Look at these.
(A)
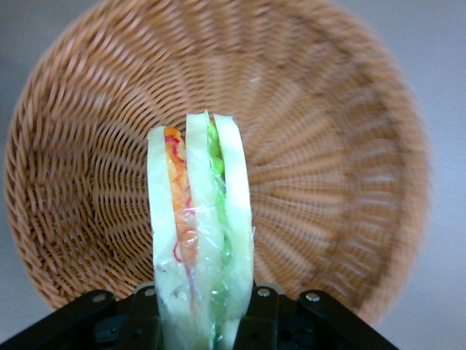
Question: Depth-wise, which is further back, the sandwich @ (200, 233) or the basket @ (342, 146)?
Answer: the basket

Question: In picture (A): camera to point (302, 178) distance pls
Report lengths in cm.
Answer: 23.1 cm

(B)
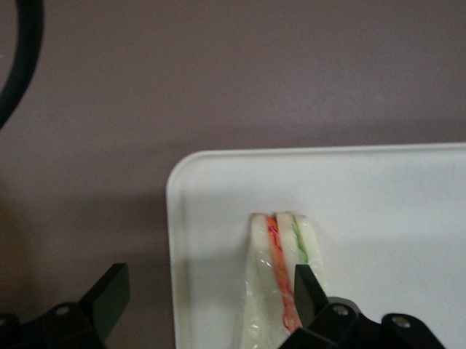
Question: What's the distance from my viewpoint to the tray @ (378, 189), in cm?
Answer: 23.2 cm

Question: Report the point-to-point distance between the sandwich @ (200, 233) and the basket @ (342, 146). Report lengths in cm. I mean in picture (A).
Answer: 15.8 cm

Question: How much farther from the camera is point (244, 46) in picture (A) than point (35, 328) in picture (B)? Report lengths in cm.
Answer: 11.3 cm

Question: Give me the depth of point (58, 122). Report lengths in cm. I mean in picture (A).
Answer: 20.7 cm

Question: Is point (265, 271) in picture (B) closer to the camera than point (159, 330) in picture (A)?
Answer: no

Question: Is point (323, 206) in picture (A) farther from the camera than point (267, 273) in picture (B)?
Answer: yes

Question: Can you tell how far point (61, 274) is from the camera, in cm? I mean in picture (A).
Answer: 21.5 cm

